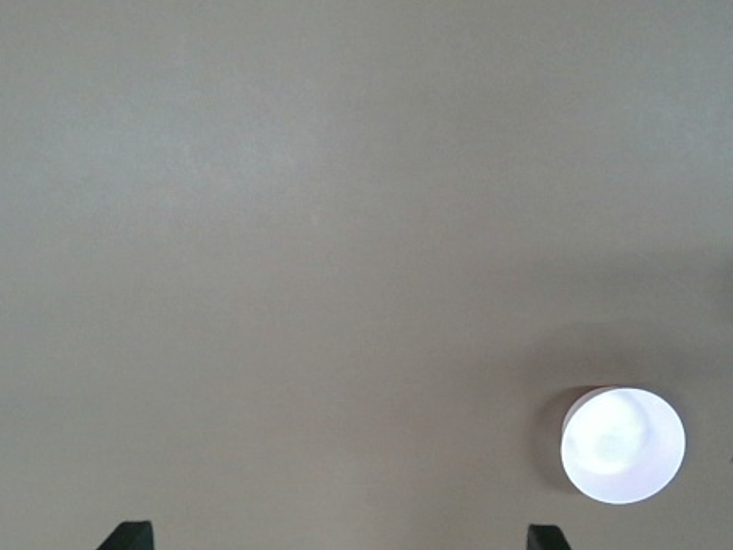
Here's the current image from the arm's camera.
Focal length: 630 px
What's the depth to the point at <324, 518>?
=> I'd say 66.3 cm.
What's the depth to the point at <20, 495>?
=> I'd say 68.0 cm.
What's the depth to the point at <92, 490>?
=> I'd say 67.4 cm.
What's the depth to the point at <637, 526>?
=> I'd say 64.4 cm.
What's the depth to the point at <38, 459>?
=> I'd say 67.4 cm.
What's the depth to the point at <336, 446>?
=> I'd say 65.3 cm.
